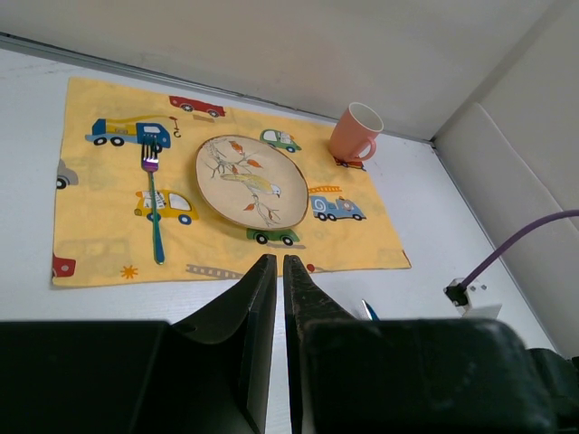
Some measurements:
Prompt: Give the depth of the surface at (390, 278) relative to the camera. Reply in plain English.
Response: I'd estimate 24.3 inches.

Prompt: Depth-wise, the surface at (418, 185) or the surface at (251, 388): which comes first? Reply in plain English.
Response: The surface at (251, 388), by the look of it.

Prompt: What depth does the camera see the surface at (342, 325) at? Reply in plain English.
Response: Depth: 1.3 inches.

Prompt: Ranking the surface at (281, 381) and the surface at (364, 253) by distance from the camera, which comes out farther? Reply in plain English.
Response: It would be the surface at (364, 253).

